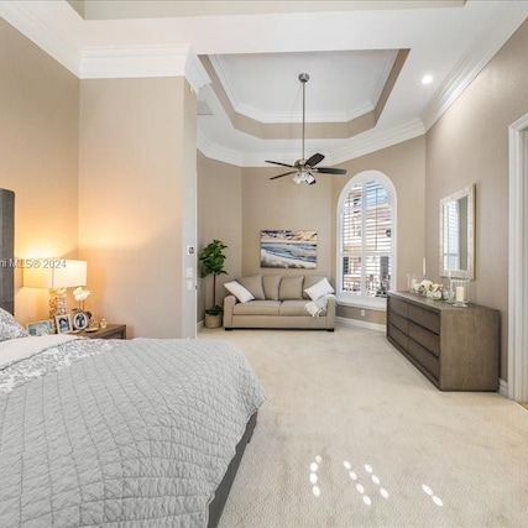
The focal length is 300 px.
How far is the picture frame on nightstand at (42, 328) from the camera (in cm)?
230.3
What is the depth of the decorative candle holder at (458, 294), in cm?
304.3
